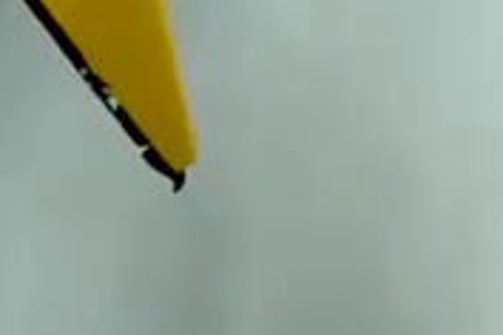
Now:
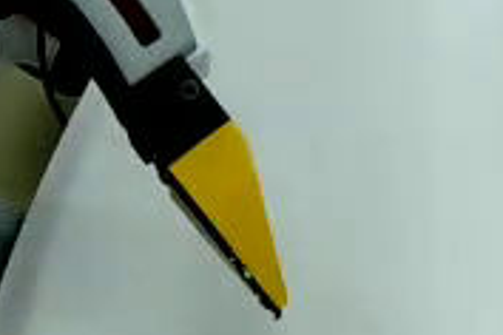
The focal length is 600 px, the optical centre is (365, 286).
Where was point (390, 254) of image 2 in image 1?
[443, 54]
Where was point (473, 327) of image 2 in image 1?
out of view
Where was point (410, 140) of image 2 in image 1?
out of view
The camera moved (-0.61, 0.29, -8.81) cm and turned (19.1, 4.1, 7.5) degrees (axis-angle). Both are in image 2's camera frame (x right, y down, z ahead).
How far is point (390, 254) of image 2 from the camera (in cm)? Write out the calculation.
Same point in image 1: (443, 54)
Lens distortion: too large to triangulate
Depth ≈ 26.5 cm
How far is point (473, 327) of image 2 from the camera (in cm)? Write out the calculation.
Same point in image 1: out of view, so can't triangulate
Depth ≈ 24.8 cm
